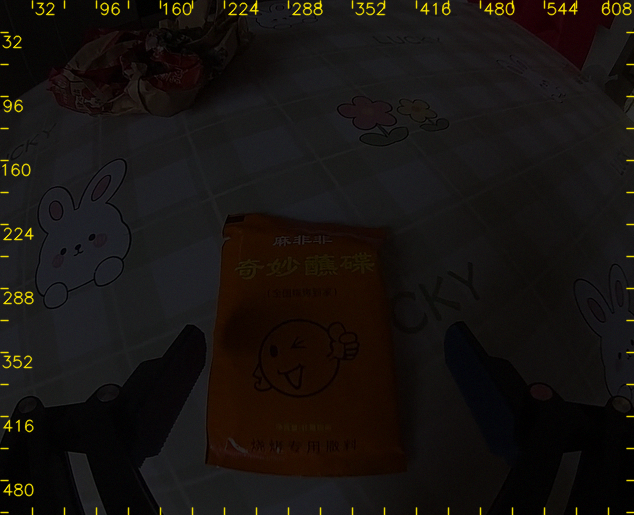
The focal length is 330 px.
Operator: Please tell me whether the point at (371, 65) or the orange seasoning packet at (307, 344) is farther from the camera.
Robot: The point at (371, 65)
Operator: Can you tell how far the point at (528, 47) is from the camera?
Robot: 0.346 meters
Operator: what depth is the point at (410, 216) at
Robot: 0.167 meters
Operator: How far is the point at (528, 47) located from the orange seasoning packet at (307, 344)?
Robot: 0.540 meters
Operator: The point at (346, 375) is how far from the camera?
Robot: 0.118 meters
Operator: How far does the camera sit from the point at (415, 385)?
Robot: 0.126 meters
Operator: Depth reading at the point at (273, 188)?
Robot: 0.170 meters
